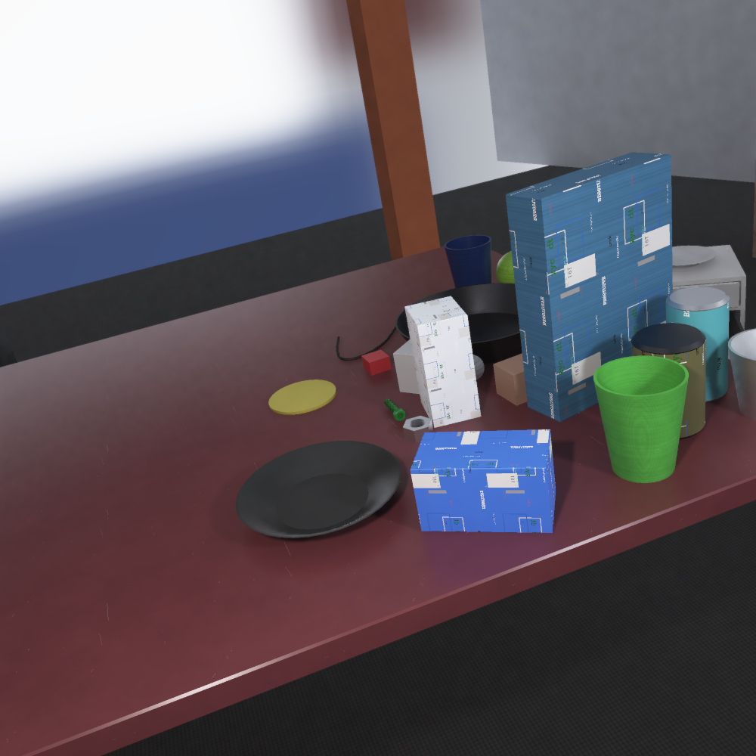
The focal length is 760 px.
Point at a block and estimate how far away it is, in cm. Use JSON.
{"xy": [376, 362], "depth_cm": 110.1}
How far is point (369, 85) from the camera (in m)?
2.399
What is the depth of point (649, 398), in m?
0.705
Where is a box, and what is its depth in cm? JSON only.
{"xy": [589, 272], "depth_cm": 84.7}
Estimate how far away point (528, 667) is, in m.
1.533
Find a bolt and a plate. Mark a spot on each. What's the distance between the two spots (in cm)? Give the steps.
Bolt: pixel (395, 410), depth ≈ 96.2 cm
Plate: pixel (318, 489), depth ≈ 84.9 cm
Gap across the image ≈ 12.2 cm
Depth gap = 96.2 − 84.9 = 11.3 cm
Total distance = √(gap across the image² + depth gap²) = √(12.2² + 11.3²) = 16.6 cm
